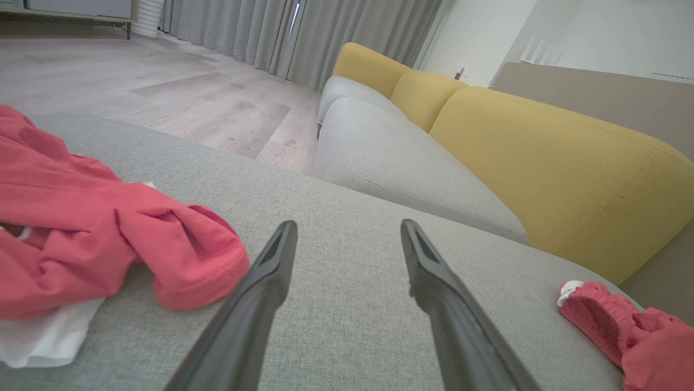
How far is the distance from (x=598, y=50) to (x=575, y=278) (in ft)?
5.19

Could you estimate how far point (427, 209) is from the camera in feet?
2.02

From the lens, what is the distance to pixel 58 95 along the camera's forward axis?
1002 mm

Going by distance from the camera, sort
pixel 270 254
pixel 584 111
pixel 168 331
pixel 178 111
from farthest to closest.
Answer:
pixel 178 111 > pixel 584 111 > pixel 168 331 > pixel 270 254

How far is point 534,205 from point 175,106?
1.62m

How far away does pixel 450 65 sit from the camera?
90.94 inches

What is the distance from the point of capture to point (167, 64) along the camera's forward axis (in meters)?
1.89

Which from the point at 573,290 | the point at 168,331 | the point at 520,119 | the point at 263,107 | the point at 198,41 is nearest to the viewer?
the point at 168,331

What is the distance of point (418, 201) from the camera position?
0.60 metres

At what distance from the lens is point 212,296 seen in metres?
0.16

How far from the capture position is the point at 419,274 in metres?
0.08

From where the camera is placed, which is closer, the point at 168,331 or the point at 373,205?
the point at 168,331

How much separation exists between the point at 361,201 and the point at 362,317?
7.96 inches

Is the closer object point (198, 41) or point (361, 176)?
point (361, 176)

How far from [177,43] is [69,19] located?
876 mm

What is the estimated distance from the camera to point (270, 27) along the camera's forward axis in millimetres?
2972

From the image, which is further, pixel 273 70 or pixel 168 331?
pixel 273 70

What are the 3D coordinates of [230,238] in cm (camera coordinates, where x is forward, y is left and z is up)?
(18.2, 8.0, -2.1)

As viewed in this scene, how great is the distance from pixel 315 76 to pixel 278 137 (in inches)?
84.33

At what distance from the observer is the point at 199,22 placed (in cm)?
288.4

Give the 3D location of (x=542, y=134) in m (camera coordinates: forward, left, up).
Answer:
(0.828, -0.619, 0.232)

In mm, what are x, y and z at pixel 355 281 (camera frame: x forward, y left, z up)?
(225, -7, -62)

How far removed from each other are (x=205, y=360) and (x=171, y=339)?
0.11 meters
